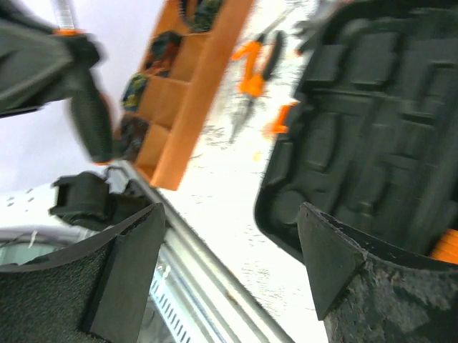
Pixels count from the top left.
The left-right offset of the screwdriver at pixel <89, 111> with respect to the end effector is 9.8 cm left.
Centering the tool tip on the tool case at pixel <366, 155> calls for a sideways translation of 12.2 cm right.
In this image, the wooden tray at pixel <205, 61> sits on the gripper's left.
